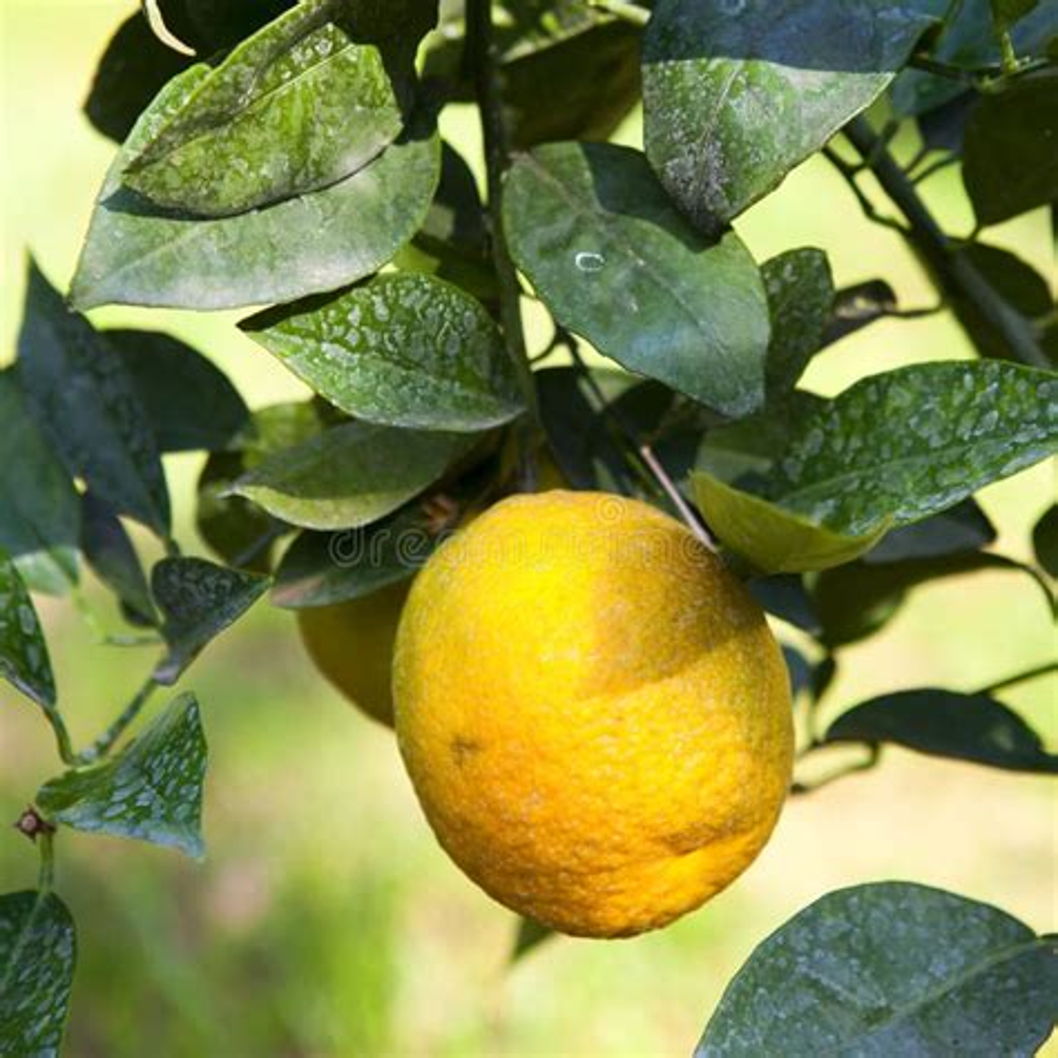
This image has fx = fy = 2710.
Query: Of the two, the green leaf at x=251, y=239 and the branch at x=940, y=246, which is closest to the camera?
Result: the green leaf
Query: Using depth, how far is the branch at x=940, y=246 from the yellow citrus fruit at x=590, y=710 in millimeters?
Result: 171 mm
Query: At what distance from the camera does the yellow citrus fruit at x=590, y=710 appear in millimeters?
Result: 492 mm
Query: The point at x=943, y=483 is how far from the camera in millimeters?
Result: 487 mm
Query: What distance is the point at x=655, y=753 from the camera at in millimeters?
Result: 494 mm
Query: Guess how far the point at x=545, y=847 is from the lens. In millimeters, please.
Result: 501 mm
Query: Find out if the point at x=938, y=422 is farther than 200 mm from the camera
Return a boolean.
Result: true
